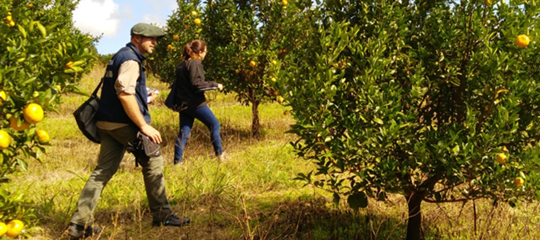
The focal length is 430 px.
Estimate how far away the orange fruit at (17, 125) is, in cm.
209.4
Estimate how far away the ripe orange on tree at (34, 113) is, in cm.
203.9
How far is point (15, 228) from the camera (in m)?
2.352
